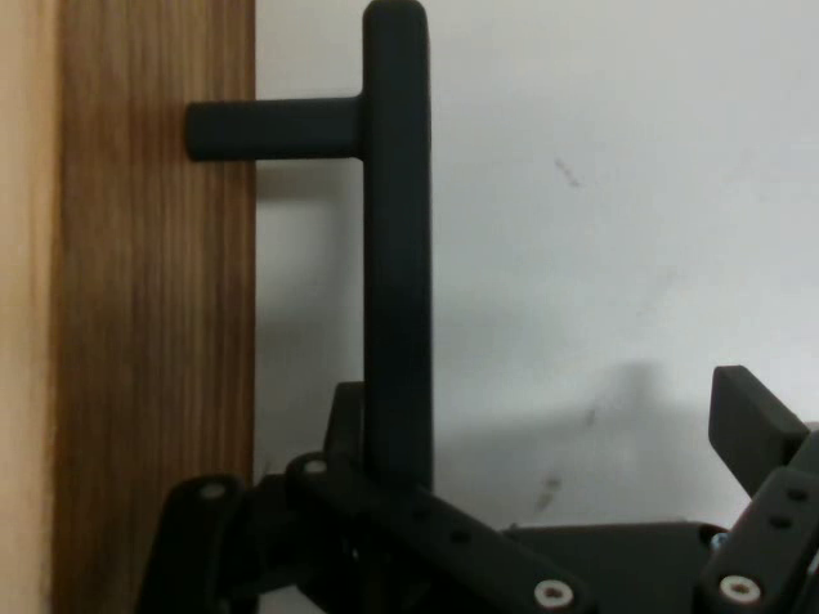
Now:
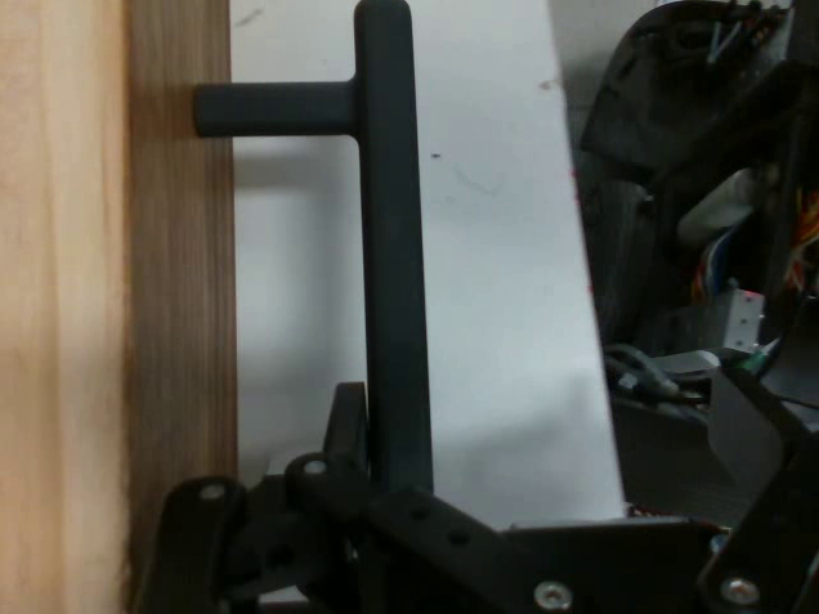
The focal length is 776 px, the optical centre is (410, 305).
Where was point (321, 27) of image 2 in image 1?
out of view
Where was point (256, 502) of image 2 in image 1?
on the gripper
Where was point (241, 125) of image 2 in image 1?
moved
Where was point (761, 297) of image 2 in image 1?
out of view
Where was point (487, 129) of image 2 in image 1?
out of view
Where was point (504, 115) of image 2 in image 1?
out of view
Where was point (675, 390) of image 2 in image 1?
out of view
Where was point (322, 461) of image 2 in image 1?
on the gripper
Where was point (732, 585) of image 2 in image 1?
on the gripper
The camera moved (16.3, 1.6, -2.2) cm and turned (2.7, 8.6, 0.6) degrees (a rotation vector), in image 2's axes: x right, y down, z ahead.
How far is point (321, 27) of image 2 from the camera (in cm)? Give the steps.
In image 1: out of view, so can't triangulate
Estimated depth: about 26.7 cm
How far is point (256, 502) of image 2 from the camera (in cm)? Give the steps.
In image 1: it moves with the camera, so can't triangulate
Estimated depth: about 13.8 cm
